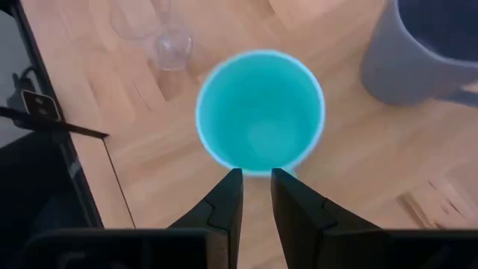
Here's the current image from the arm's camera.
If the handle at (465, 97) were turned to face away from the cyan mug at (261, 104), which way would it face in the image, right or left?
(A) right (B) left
(A) right
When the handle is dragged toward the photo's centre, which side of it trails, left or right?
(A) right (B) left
(A) right
